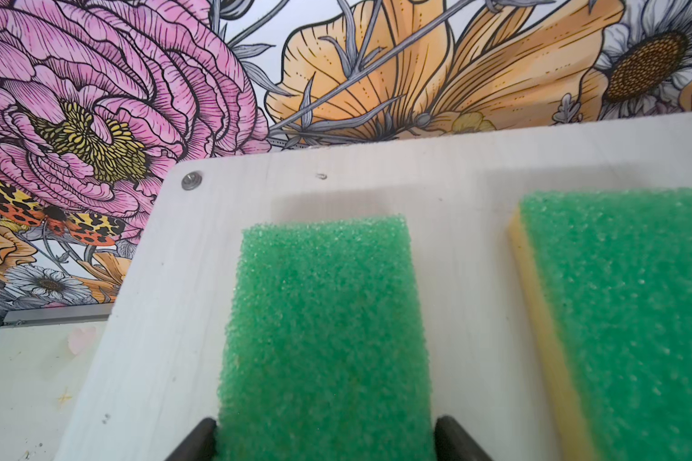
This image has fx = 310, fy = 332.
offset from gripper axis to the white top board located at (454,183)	Right 2.6 inches / up 2.0 inches.
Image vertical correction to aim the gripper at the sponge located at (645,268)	Up.
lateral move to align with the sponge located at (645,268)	Right 4.1 inches.
